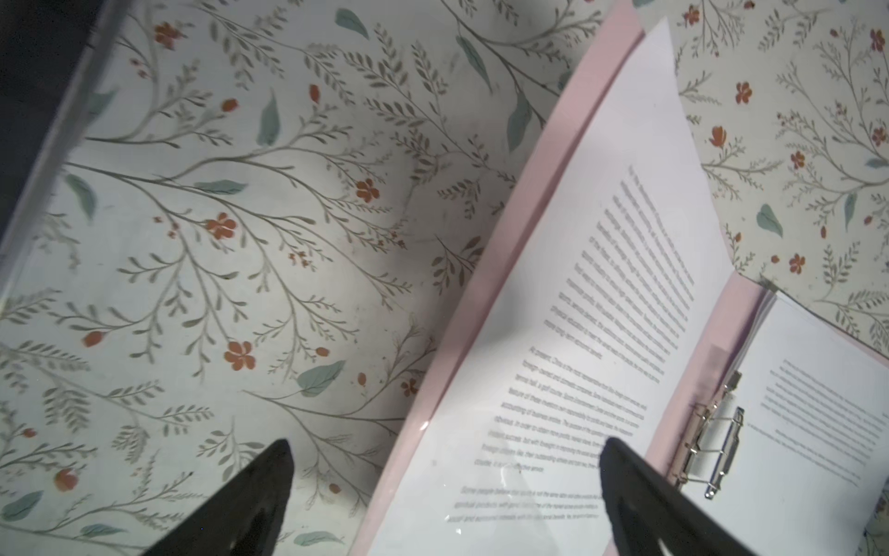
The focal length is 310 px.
Question: in gripper-cam coordinates, is the pale pink folder @ column 622, row 33 an up move or a down move?
Answer: It has to go up to point at the pale pink folder @ column 622, row 33.

Question: how far ahead along the gripper direction is the sheet @ column 569, row 373
Answer: The sheet @ column 569, row 373: 0.057 metres.

Question: Depth reading at the pale pink folder @ column 622, row 33?
Answer: That's 0.106 metres.

Question: Relative to my fingertips, how far to the side is the pale pink folder @ column 622, row 33?
Answer: 0.062 metres right.

Question: State whether the sheet @ column 569, row 373 appears left or right of the gripper.
Answer: The sheet @ column 569, row 373? right.

